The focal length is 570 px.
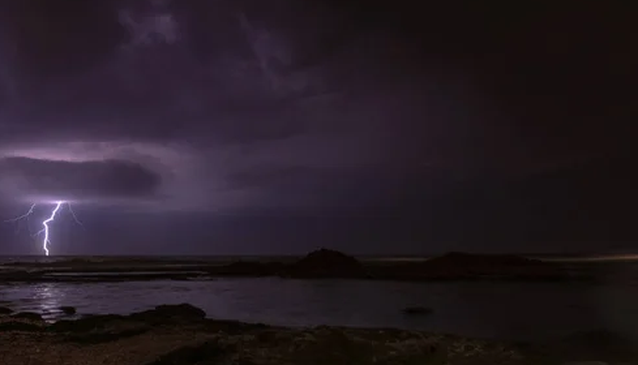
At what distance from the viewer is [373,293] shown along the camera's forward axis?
58190mm

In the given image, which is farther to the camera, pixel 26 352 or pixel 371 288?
pixel 371 288

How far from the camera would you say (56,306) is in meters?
41.9

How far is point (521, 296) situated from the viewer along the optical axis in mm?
55745

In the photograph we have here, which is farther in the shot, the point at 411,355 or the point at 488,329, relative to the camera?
the point at 488,329

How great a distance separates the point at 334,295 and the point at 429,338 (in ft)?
104

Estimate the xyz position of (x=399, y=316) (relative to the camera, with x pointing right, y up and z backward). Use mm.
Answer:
(5523, -9189, -39474)

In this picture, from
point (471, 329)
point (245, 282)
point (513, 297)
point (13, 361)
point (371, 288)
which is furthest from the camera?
point (245, 282)

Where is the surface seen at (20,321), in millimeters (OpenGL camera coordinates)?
(-15671, -7302, -29171)

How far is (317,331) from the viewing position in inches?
899

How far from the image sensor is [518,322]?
36.6 meters

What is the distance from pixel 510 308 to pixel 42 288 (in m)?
49.5

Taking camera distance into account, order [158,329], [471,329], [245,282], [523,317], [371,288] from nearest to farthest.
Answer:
[158,329], [471,329], [523,317], [371,288], [245,282]

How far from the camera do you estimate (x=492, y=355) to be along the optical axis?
22023 millimetres

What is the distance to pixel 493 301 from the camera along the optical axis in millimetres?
50171

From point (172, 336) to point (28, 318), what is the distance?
37.0 feet

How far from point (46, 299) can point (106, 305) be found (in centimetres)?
880

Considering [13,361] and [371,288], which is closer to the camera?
[13,361]

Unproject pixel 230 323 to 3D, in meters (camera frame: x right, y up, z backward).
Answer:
(-4.87, -7.76, -31.03)

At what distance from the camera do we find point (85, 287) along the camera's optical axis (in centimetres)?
6653

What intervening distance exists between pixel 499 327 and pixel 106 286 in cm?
5129

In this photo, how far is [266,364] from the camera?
62.9 feet

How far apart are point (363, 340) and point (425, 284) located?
54.0 m
